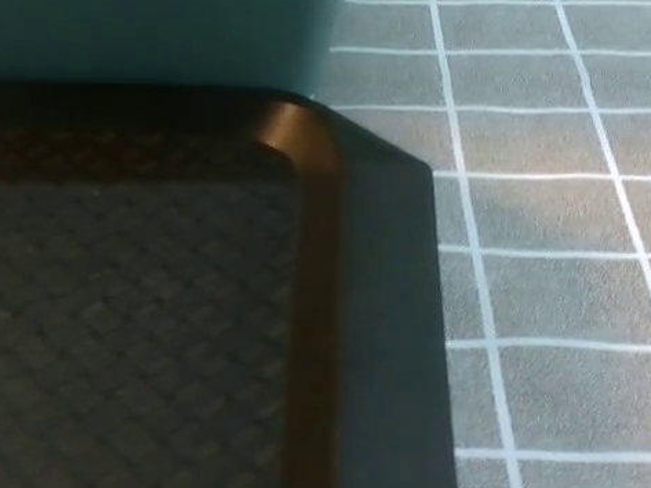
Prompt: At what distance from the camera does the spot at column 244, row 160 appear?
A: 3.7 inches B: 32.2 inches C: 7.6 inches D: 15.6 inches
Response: D: 15.6 inches

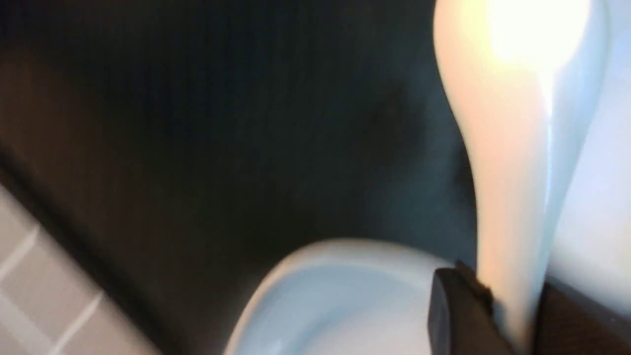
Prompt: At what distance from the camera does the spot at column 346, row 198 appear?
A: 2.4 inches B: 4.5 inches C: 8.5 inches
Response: C: 8.5 inches

